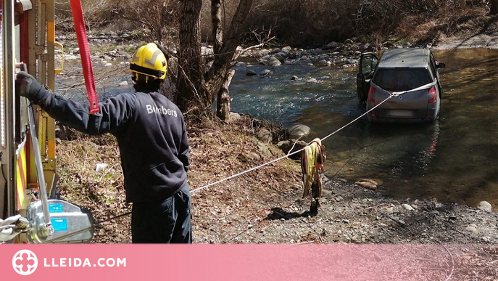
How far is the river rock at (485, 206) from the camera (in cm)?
904.7
